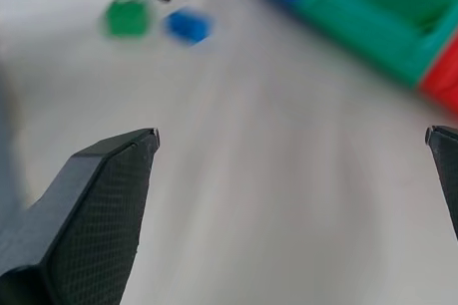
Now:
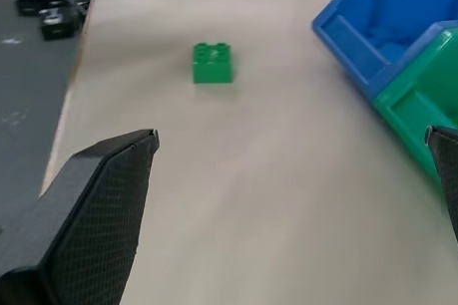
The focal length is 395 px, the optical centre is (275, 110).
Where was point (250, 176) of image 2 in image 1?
[210, 91]
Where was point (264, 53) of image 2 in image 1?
out of view
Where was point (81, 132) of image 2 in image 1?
[33, 93]
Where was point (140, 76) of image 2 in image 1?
[70, 35]
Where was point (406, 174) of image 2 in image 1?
[337, 60]
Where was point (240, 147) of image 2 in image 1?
[192, 71]
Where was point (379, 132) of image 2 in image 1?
[306, 34]
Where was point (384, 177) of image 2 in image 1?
[321, 66]
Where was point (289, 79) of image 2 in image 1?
[215, 9]
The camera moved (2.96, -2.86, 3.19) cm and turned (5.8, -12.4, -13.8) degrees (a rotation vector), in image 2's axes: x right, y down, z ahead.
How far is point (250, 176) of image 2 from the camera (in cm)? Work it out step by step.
Match in image 1: (210, 91)
Lens distortion: small
With the camera's turn undone = (210, 91) rotated by (-5.8, 12.4, 13.8) degrees = (297, 126)
Parallax in y = 126 − 176 = -50 px
Pixels from centre = 126 − 110 = 16 px
Depth = (focal length × move down − pixels from centre × move ahead) / parallax = (395 × (-2.86) − 16 × 3.19) / (-50) = (-1129.7 − 51.04) / (-50) = -1180.74 / (-50) = 23.6 cm
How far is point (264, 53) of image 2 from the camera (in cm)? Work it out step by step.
Match in image 1: out of view, so can't triangulate
Depth ≈ 35.1 cm
